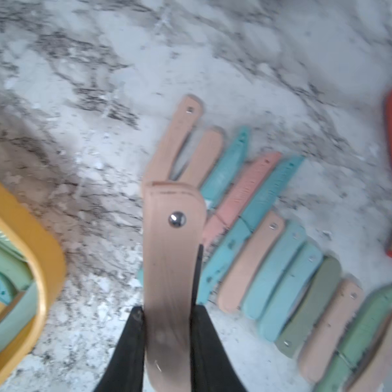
point (x=51, y=149) depth estimate (mm)	187
point (x=36, y=96) depth estimate (mm)	183
point (x=352, y=269) depth estimate (mm)	253
point (x=150, y=354) depth estimate (mm)	86
point (x=345, y=64) depth estimate (mm)	250
point (x=285, y=220) depth estimate (mm)	234
range to point (x=344, y=210) (mm)	251
